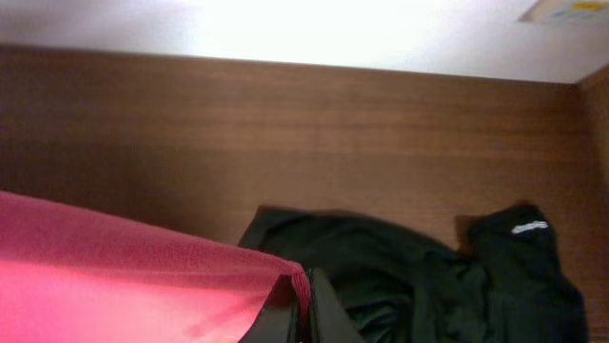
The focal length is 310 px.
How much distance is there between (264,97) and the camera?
47.4 centimetres

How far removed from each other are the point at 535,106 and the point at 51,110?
2.507 ft

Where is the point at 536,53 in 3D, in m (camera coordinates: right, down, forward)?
(0.359, -0.179, 0.468)

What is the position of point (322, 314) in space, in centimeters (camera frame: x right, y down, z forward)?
(0.4, 3.0, 6.4)

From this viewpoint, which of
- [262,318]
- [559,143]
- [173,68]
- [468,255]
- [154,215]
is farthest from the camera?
[559,143]

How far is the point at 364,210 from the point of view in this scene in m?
0.444

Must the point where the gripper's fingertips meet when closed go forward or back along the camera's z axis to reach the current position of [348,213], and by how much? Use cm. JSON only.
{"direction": "forward", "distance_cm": 34.5}

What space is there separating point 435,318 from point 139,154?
0.452 metres

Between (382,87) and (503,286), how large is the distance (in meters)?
0.337

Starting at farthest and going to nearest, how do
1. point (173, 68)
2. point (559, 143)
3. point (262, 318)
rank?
1. point (559, 143)
2. point (173, 68)
3. point (262, 318)

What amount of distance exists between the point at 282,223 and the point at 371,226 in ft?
0.406

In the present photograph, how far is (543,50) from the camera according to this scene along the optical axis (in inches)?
18.13

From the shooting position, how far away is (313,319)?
0.065 meters

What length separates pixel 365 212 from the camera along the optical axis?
44.3 centimetres

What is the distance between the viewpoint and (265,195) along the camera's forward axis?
43.4 cm

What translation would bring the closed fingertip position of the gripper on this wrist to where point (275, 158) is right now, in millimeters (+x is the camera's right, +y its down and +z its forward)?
(-38, -53, 356)

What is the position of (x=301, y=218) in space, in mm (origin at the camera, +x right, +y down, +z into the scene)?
(-1, 65, 423)

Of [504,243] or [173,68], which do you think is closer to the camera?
[504,243]

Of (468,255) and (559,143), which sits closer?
(468,255)

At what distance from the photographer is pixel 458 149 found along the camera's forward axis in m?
0.489

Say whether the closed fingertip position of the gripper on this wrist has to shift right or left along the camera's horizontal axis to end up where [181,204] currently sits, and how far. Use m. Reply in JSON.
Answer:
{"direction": "left", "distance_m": 0.163}

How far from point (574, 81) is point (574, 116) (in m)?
0.066

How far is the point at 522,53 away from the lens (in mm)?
468

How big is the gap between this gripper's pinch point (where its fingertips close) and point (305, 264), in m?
0.320

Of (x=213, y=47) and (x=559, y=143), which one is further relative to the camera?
(x=559, y=143)

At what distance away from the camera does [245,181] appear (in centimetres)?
43.6

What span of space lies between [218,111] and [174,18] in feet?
0.437
